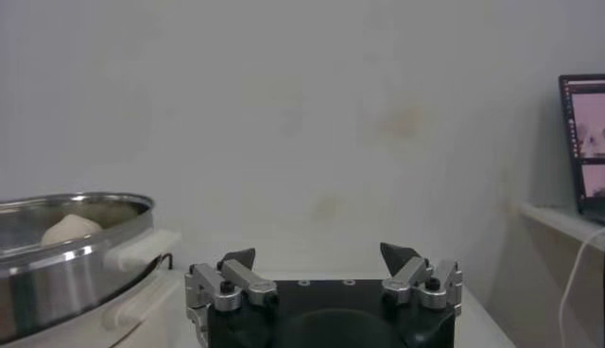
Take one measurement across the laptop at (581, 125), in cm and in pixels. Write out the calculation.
Actual size ~ 25.0 cm
Edge pixels: (581, 75), (581, 213)
Size in the image = 213 - 75 = 138 px
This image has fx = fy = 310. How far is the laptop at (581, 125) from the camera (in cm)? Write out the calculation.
Distance = focal length * actual size / size in the image = 310 * 25.0 / 138 = 56.2 cm
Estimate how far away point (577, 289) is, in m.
0.641
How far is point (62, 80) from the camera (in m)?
0.651
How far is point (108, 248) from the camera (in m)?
0.318
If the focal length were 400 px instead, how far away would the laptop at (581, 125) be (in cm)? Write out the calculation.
Distance = focal length * actual size / size in the image = 400 * 25.0 / 138 = 72.5 cm
